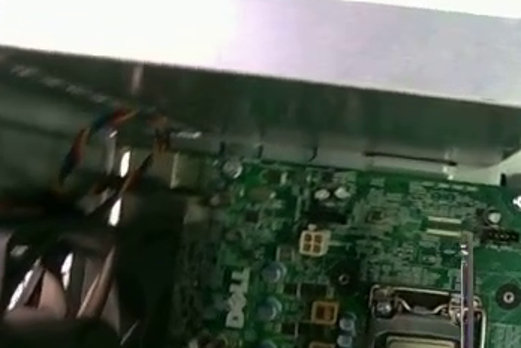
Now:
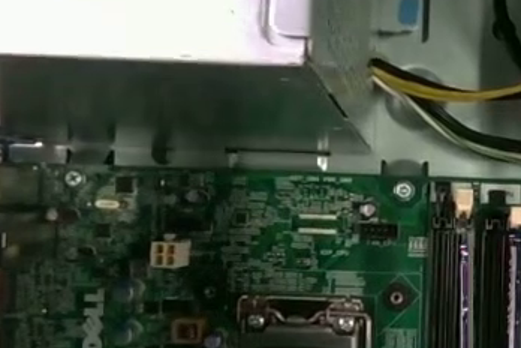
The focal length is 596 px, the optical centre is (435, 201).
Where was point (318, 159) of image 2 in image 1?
[444, 168]
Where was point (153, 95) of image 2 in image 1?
[401, 116]
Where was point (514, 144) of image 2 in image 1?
out of view
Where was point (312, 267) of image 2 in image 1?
[436, 264]
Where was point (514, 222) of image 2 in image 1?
out of view
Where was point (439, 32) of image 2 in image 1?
out of view
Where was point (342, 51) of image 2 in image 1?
out of view
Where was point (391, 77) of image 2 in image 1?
out of view
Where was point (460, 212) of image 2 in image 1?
out of view
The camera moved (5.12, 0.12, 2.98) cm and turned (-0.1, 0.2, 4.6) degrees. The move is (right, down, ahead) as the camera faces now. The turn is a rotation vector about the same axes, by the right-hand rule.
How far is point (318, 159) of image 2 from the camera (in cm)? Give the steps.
In image 1: (444, 168)
Lens distortion: small
Corrected for the turn = (444, 168) rotated by (0.1, -0.2, -4.6) degrees = (439, 166)
Disparity in x = 439 - 318 = 121 px
Pixels from centre = 439 - 435 = 4 px
Depth = (focal length * move right - pixels from centre * move ahead) / disparity = (596 * 5.12 - 4 * 2.98) / 121 = (3051.52 - 11.92) / 121 = 3039.6 / 121 = 25.1 cm
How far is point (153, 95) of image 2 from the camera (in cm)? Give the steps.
In image 1: (401, 116)
Lens distortion: small
Corrected for the turn = (401, 116) rotated by (0.1, -0.2, -4.6) degrees = (392, 118)
Disparity in x = 392 - 153 = 239 px
Pixels from centre = 392 - 435 = -43 px
Depth = (focal length * move right - pixels from centre * move ahead) / disparity = (596 * 5.12 - (-43) * 2.98) / 239 = (3051.52 - (-128.14)) / 239 = 3179.66 / 239 = 13.3 cm
